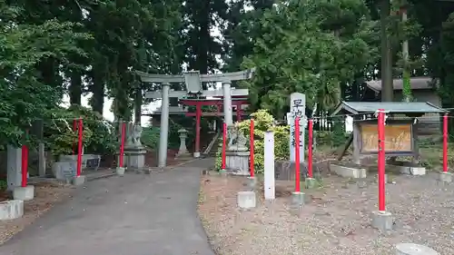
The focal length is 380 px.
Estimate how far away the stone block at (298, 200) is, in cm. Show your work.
Opposite edges: (298, 191), (298, 207)
Real span ~ 30.7 cm
Apparent span = 207 - 191 = 16 px
Distance from the camera = focal length * real span / apparent span = 380 * 30.7 / 16 = 729.1 cm
